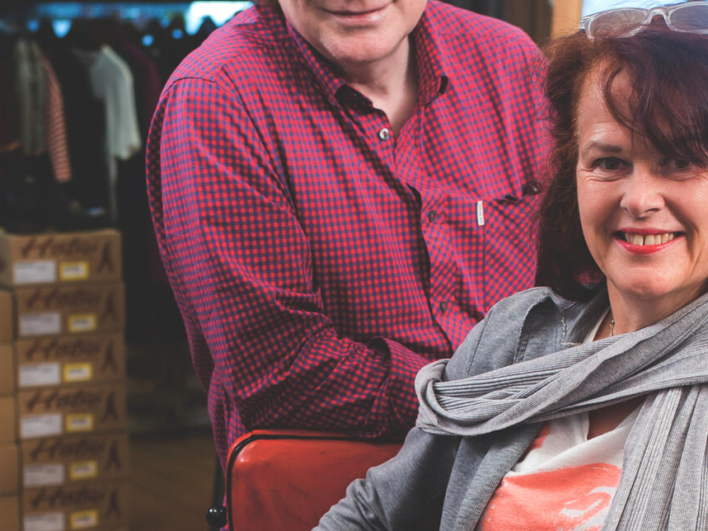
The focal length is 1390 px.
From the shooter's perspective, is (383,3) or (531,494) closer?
(531,494)

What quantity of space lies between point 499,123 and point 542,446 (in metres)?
0.74

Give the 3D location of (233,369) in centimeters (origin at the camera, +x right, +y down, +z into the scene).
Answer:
(-16, 14, 188)

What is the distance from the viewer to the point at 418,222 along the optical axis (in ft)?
6.41

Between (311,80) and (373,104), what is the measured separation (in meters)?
0.10

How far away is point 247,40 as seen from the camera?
197 centimetres

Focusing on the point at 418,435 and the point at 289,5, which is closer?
the point at 418,435

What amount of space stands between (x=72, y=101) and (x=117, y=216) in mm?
491

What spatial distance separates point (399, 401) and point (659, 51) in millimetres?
664

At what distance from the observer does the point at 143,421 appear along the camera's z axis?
571 cm

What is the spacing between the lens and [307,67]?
6.49 ft

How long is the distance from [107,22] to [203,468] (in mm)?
1820

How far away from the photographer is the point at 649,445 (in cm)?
135

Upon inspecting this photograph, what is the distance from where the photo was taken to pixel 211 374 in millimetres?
2121

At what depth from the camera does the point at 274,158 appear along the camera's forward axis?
1.90 m

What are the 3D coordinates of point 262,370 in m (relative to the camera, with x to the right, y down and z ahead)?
(-0.12, 0.14, 1.87)

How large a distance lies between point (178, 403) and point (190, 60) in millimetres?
3876

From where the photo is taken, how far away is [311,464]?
1.76 metres

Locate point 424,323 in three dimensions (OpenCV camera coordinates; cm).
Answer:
(10, 8, 194)

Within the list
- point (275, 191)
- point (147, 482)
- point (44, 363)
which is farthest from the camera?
point (147, 482)

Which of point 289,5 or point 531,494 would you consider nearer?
point 531,494

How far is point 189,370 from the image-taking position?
5728 mm

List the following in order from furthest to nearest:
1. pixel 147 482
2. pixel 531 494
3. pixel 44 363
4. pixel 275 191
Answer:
pixel 147 482, pixel 44 363, pixel 275 191, pixel 531 494
